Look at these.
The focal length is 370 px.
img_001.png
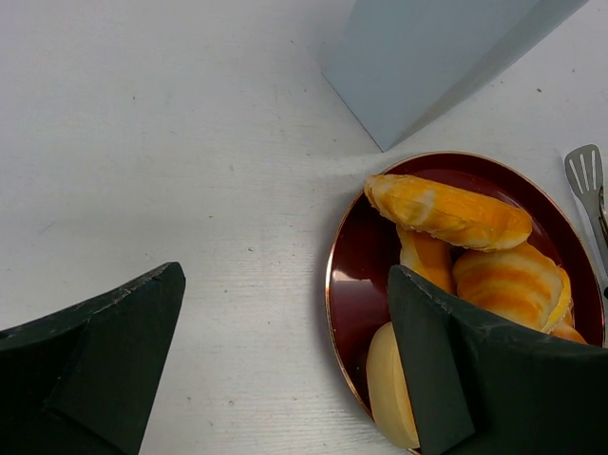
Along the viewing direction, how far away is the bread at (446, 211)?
25.3 cm

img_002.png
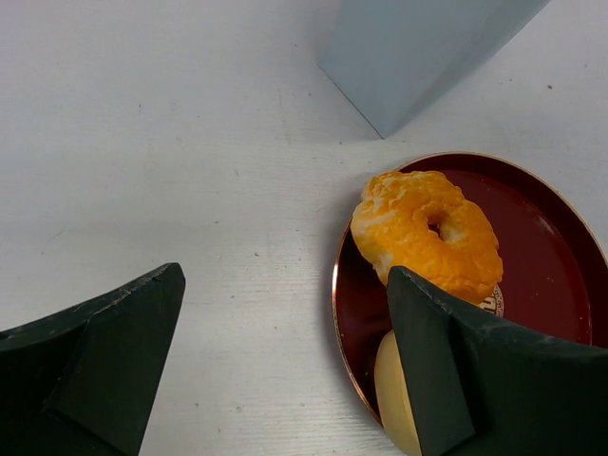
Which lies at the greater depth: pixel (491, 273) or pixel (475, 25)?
pixel (491, 273)

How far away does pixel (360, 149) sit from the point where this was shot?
38.8 cm

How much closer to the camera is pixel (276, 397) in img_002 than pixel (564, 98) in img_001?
16.5 cm

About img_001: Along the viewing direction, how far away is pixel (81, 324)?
8.3 cm

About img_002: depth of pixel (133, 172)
33.9 cm

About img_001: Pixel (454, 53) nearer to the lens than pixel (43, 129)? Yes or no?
yes

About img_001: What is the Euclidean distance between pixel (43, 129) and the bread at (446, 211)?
34.4 cm

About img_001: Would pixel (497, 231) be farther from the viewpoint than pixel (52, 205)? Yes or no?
no

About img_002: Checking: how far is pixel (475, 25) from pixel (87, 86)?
33.5 cm

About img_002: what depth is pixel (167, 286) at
13.3 cm

